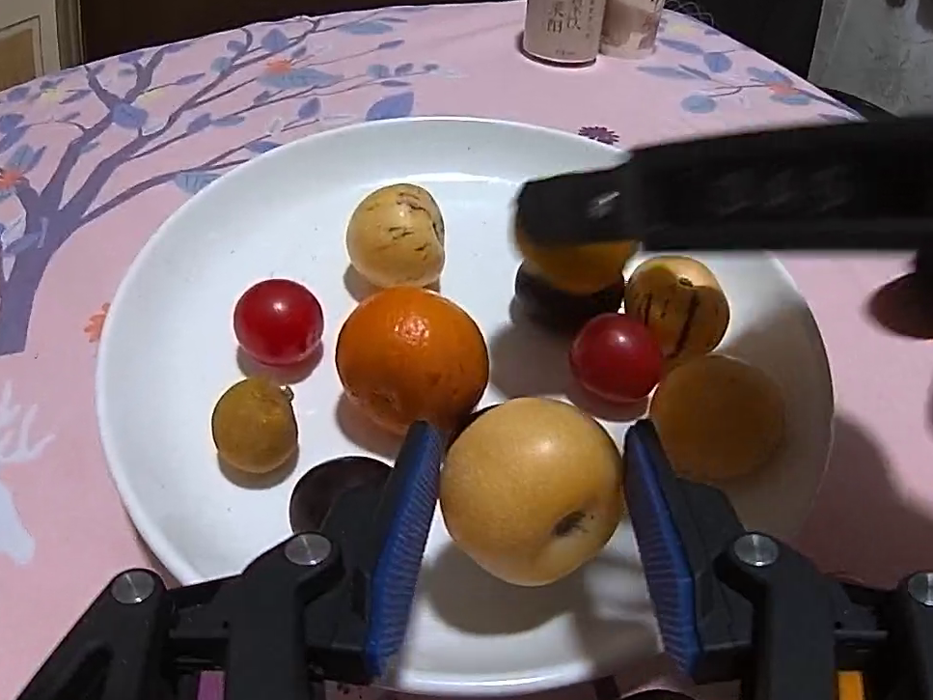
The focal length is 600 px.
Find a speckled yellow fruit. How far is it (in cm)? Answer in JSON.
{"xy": [396, 235], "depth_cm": 20.9}
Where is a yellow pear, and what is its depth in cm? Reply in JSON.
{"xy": [532, 486], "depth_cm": 11.1}
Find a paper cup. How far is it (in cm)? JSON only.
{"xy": [636, 5], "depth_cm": 46.1}
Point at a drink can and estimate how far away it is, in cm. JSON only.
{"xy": [563, 5], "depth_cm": 43.3}
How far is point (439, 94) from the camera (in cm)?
40.0
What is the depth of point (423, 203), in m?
0.218
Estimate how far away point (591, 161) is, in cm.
28.7
